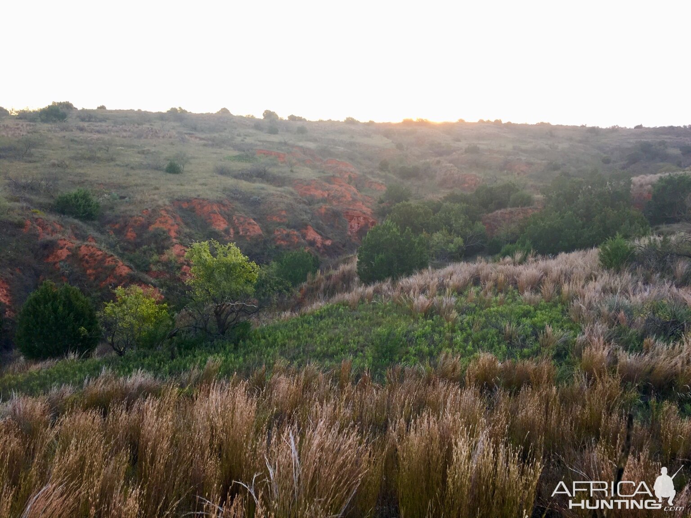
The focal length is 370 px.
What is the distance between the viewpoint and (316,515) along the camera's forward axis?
1751mm

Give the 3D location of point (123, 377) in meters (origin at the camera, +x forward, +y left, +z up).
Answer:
(4.53, 2.75, -1.46)

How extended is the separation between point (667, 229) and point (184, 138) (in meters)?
39.2

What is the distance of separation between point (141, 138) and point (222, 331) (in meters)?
34.6

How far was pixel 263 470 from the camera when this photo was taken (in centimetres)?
210

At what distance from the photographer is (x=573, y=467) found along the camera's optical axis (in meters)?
2.23

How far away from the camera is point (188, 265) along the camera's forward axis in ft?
55.4

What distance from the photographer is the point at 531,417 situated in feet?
9.05

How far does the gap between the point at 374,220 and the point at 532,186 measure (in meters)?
16.9

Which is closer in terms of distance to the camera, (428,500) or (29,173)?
(428,500)

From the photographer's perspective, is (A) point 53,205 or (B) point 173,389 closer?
(B) point 173,389

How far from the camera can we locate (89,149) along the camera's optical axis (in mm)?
27922

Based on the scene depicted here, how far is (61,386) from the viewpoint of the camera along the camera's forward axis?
15.4 feet

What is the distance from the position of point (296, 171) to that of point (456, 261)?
722 inches

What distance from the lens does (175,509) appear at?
1868 mm

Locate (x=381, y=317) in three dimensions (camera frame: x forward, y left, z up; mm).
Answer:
(8195, -811, -1305)

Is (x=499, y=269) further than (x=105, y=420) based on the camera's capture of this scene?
Yes

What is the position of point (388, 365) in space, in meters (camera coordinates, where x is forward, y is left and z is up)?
(5.29, -0.63, -1.54)

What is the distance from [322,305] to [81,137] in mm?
31877

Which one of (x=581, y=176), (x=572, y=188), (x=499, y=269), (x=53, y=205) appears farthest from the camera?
(x=581, y=176)

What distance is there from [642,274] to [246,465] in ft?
31.4

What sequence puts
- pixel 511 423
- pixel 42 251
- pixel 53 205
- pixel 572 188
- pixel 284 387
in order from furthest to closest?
1. pixel 572 188
2. pixel 53 205
3. pixel 42 251
4. pixel 284 387
5. pixel 511 423

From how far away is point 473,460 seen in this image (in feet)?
6.52
